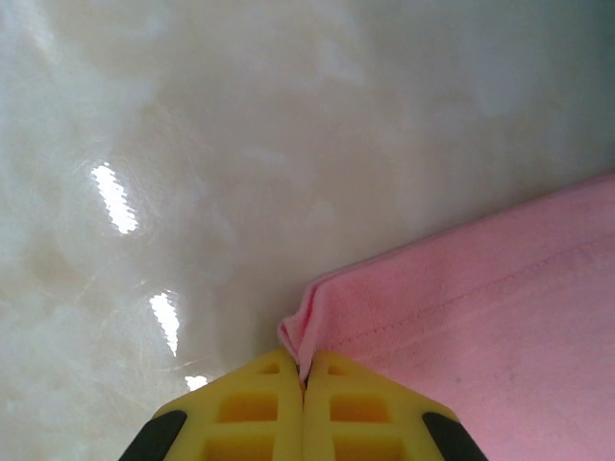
Question: Point [512, 207]: more than 5.3 centimeters from the lens or not? Return JSON.
Answer: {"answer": true}

Question: Tell me how far into the scene point [263, 15] sits, measured from the camera. (in cm) A rough figure will do. Return JSON.
Answer: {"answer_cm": 8}

Question: What's the range from the camera to point [323, 308] (cm)? A rough figure will do. Return JSON.
Answer: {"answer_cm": 9}

Question: Give me the range from the camera to point [497, 70]. (in cm) A rough figure will do. Return JSON.
Answer: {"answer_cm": 9}

Question: Guess how far point [33, 191] is from the lens. (in cm) A rough figure will do. Return JSON.
Answer: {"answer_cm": 9}

Question: In this picture, how far from the camera is point [94, 270] (cm)? A rough figure will do. Return JSON.
Answer: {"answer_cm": 9}

Question: How much distance separates the camera from point [213, 25] (cm)? A rough figure will do. Return JSON.
Answer: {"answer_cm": 8}

